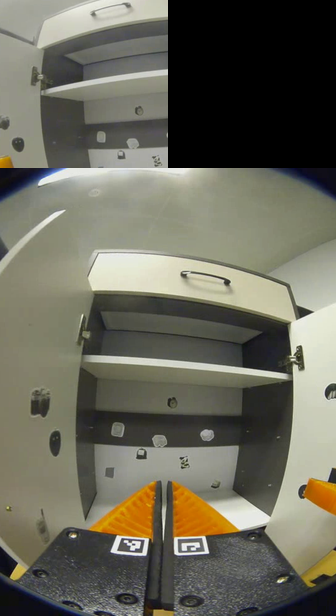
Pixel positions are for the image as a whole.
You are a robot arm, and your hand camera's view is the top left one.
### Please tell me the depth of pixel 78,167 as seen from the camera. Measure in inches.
Approximately 21 inches.

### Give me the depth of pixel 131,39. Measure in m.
Approximately 0.48 metres.

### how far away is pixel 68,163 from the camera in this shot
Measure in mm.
Approximately 490 millimetres.

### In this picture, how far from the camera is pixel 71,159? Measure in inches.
Approximately 20 inches.

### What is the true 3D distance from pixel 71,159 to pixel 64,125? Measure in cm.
Approximately 14 centimetres.

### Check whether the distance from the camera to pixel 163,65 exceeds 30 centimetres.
Yes.

